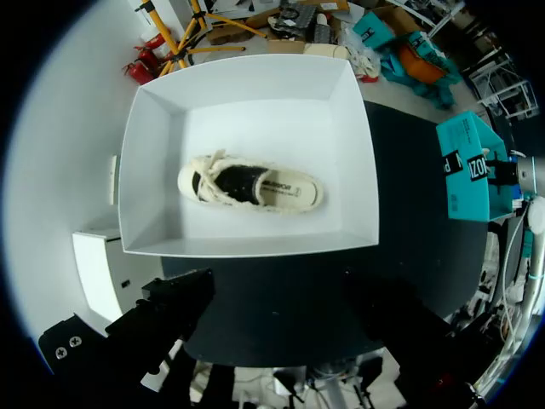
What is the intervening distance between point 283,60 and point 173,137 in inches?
11.19

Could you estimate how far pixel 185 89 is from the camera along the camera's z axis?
25.7 cm

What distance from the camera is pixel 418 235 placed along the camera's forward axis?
350 millimetres

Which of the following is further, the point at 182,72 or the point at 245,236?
the point at 245,236

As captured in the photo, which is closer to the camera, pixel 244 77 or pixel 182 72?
pixel 182 72

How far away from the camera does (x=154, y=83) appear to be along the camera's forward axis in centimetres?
20.6

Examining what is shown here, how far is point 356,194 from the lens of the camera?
0.878ft

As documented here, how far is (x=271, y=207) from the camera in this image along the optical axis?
0.891ft

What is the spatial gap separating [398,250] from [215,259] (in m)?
0.416

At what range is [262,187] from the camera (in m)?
0.322

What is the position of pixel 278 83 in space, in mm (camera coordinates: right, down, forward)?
(1, -239, 281)

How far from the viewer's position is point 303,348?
1.143 feet

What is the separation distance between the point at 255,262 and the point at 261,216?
0.093m

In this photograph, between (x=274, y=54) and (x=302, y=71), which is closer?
(x=274, y=54)

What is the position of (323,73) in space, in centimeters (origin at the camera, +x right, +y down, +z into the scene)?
(8.1, -24.2, 24.7)

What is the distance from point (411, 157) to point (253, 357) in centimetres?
65.4

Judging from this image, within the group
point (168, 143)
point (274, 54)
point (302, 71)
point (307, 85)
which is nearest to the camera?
point (274, 54)

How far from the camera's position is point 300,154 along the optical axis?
0.341m

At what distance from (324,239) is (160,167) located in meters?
0.354

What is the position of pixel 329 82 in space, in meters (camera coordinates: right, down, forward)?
(0.100, -0.242, 0.271)

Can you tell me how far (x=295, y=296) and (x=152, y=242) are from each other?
0.311 metres

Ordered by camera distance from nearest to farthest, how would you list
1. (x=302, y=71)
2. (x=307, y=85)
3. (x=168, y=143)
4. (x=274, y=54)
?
1. (x=274, y=54)
2. (x=302, y=71)
3. (x=307, y=85)
4. (x=168, y=143)

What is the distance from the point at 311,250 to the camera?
21.9 centimetres
